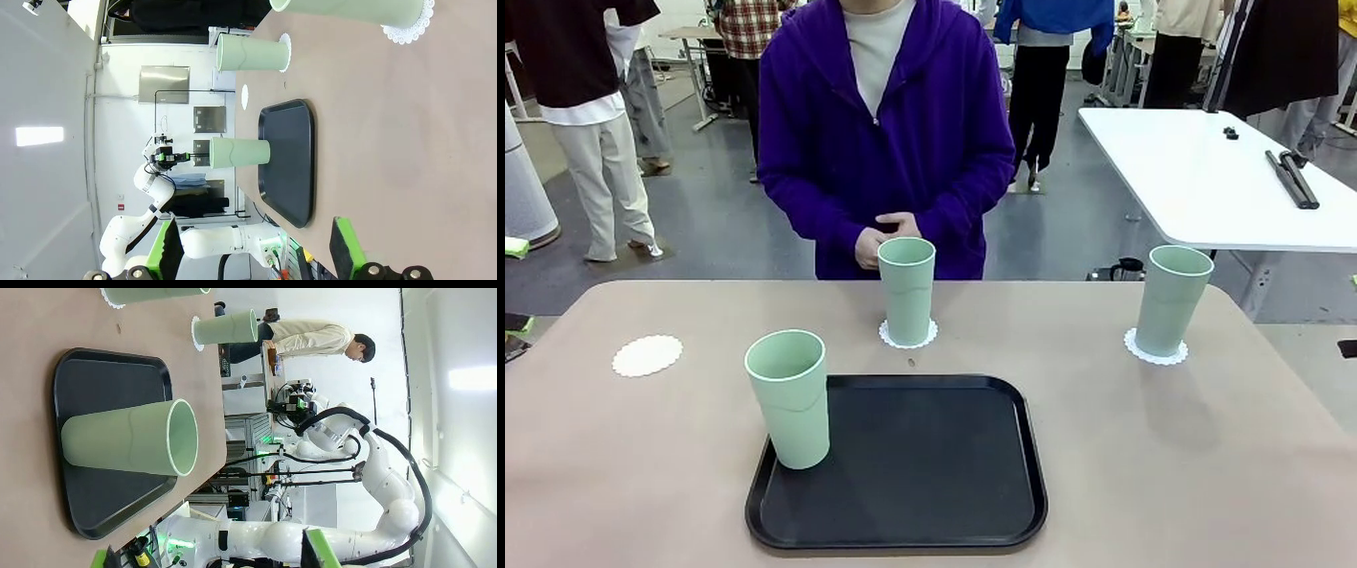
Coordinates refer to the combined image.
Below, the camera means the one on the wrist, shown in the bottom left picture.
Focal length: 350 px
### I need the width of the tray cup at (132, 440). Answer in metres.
0.073 m

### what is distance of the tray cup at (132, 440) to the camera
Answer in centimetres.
36.3 cm

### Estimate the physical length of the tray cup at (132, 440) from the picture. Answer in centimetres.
17.2 cm

